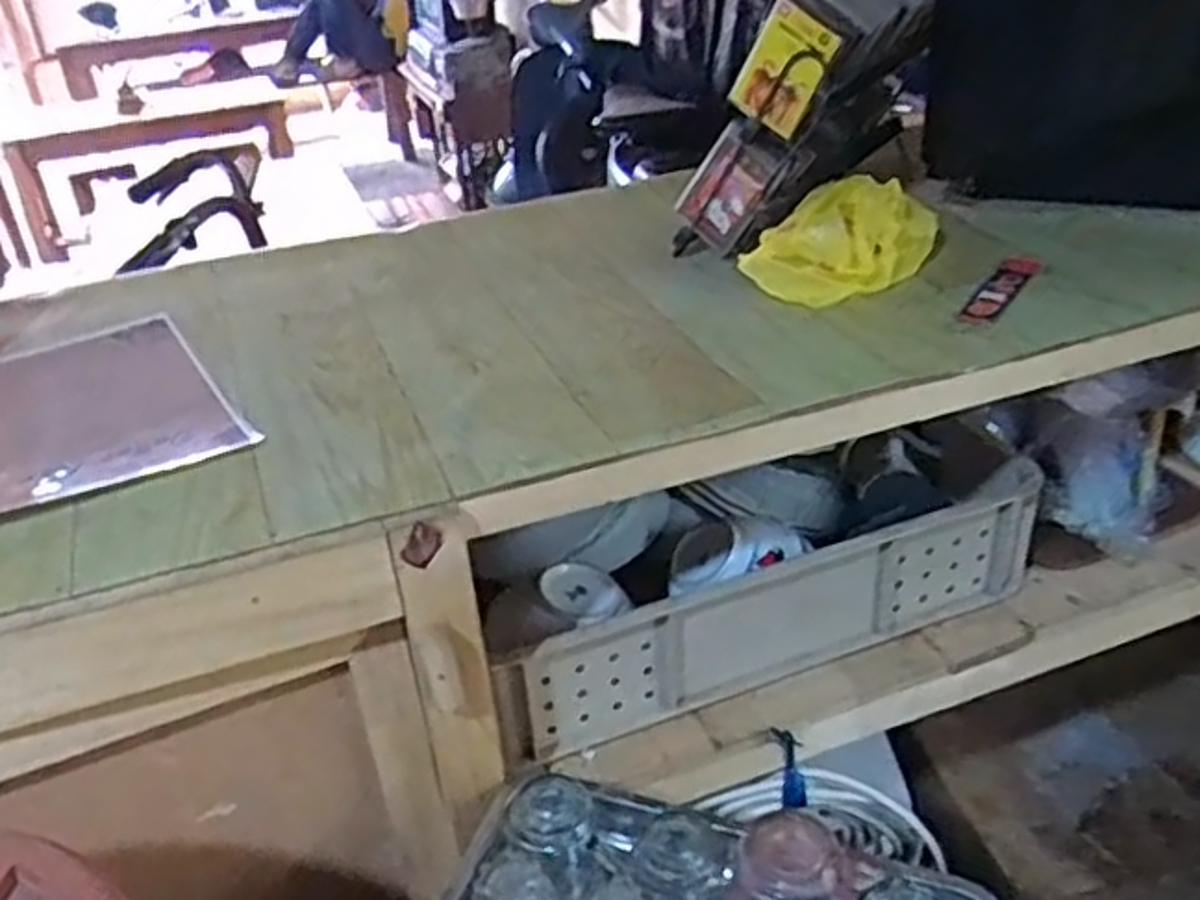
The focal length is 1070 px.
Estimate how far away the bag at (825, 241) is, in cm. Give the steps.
Edges: (738, 257), (929, 256)
True span ~ 17.8 cm
Span in pixels = sqrt((929 - 738)**2 + (257 - 256)**2) = 191 px
Distance from the camera = focal length * true span / span in pixels = 1070 * 17.8 / 191 = 99.7 cm
